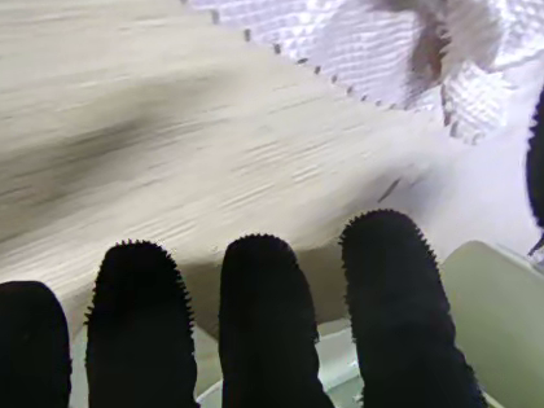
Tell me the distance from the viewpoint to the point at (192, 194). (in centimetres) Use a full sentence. From the lens, the point at (192, 194) is about 22.6 centimetres away.
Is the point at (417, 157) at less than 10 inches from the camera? No.
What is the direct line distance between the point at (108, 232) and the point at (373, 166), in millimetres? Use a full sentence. distance from the point at (108, 232) to the point at (373, 166) is roughly 164 millimetres
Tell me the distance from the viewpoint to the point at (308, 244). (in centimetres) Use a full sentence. The point at (308, 244) has a depth from the camera of 34.1 centimetres.
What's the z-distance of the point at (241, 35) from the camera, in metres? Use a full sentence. The distance between the lens and the point at (241, 35) is 0.190 metres.
